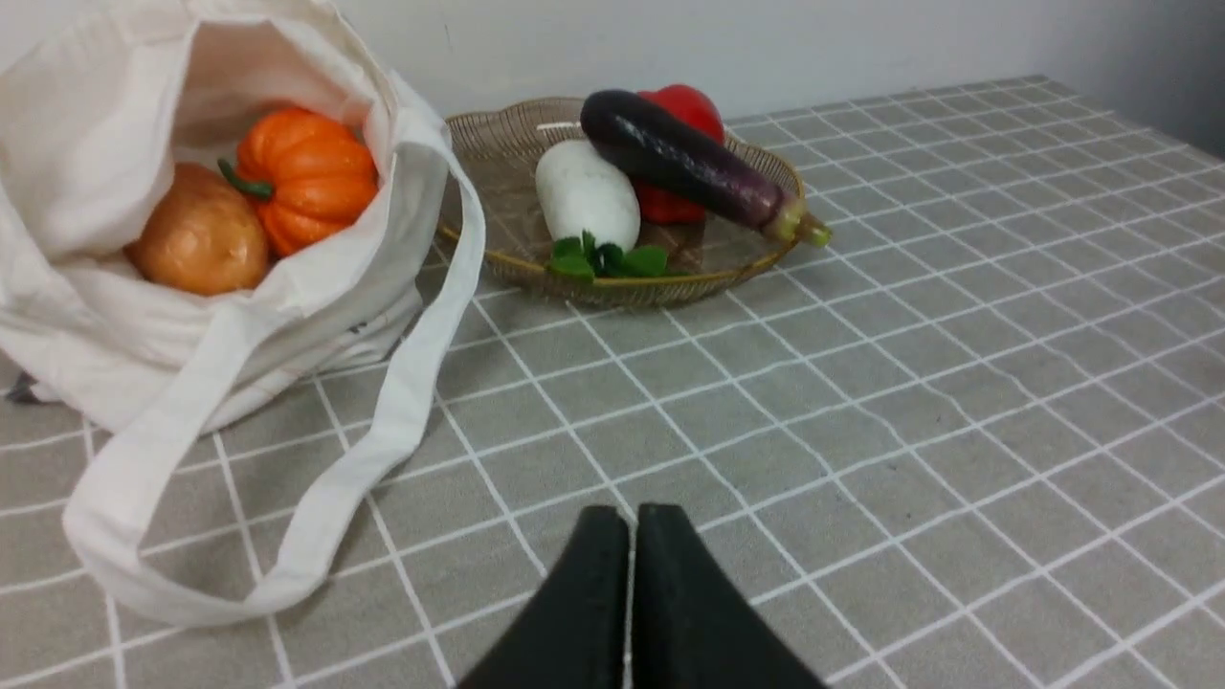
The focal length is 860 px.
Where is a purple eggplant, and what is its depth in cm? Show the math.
Location: (680, 157)
Edge pixels: (584, 103), (797, 238)
Apparent size = sqrt((797 - 584)^2 + (238 - 103)^2) = 252 px
Actual size: about 14.7 cm
Depth = focal length * actual size / apparent size = 860 * 14.7 / 252 = 50.2 cm
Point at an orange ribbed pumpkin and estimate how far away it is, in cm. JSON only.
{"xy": [306, 178], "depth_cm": 44.1}
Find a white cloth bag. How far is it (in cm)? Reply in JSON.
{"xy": [86, 315], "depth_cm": 34.4}
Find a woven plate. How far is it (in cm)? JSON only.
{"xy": [489, 153], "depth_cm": 58.9}
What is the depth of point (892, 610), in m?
0.340
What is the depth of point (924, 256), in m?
0.575
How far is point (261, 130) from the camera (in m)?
0.450
